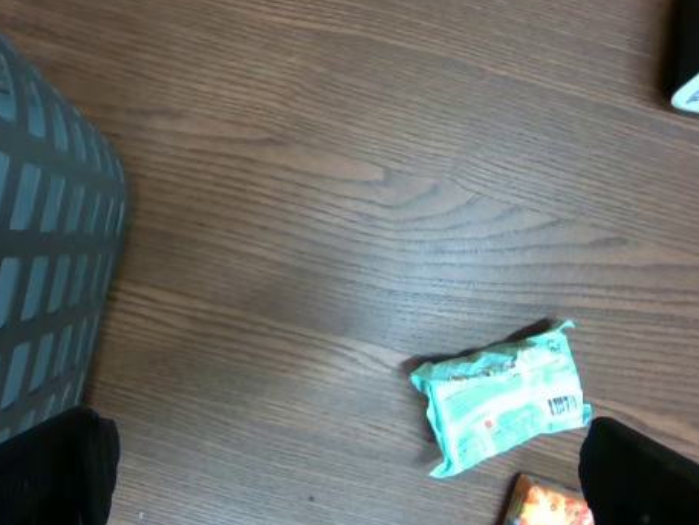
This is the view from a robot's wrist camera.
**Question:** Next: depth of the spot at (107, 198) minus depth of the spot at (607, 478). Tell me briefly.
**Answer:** By about 18.2 cm.

